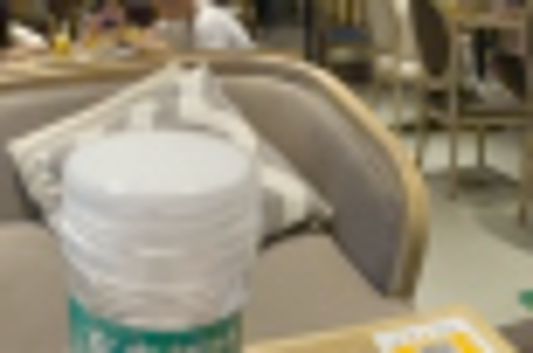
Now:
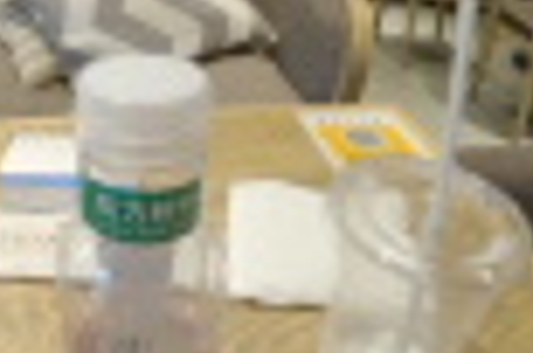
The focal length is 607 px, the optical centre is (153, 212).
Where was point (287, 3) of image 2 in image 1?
[339, 177]
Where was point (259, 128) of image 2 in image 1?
out of view
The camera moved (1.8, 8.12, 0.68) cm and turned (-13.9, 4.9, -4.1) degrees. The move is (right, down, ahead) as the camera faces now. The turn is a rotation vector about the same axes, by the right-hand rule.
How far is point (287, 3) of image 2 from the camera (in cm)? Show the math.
Same point in image 1: (339, 177)
Lens distortion: too large to triangulate
Estimated depth ≈ 109.9 cm
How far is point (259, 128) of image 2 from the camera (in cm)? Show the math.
Same point in image 1: out of view, so can't triangulate
Estimated depth ≈ 49.9 cm
